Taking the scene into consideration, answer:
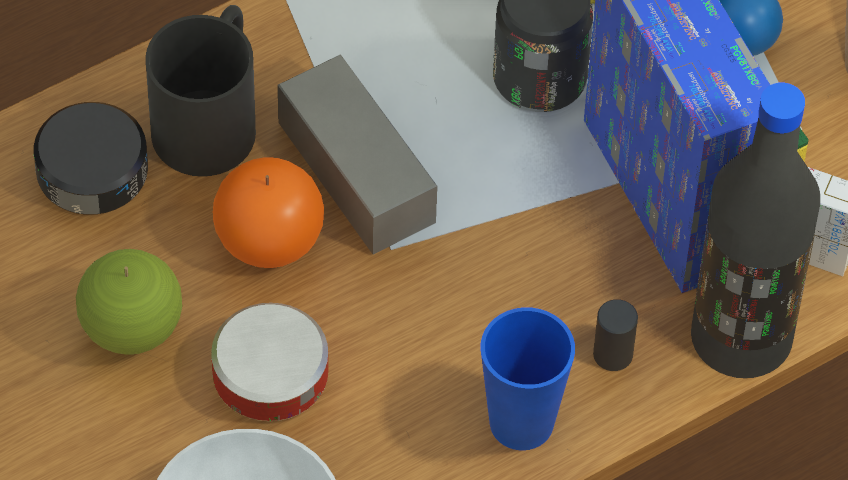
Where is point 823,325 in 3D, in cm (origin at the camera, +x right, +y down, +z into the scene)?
(29.7, 6.4, 275.1)

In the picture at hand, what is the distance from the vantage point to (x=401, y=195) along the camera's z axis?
2.742 metres

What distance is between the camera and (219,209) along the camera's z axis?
8.957ft

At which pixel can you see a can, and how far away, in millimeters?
(270, 361), 2684 millimeters

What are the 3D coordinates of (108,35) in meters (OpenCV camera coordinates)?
(-0.312, -0.202, 3.659)

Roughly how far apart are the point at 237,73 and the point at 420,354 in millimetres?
266

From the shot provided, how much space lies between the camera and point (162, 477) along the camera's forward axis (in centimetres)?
262.6

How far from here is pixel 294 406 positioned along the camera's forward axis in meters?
2.683

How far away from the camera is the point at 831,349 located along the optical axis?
9.029 feet

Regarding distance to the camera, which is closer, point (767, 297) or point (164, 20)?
point (767, 297)

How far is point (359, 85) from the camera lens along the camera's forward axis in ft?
9.173

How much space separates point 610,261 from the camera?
9.115 ft

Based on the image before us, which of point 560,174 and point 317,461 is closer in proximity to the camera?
point 317,461

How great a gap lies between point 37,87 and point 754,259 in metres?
1.210

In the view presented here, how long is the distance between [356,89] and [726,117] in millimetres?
326

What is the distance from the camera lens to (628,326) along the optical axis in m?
2.683

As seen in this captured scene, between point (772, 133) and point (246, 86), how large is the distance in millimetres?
445

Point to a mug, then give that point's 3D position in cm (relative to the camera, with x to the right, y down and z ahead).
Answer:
[202, 93], at (-17.0, -11.3, 285.0)
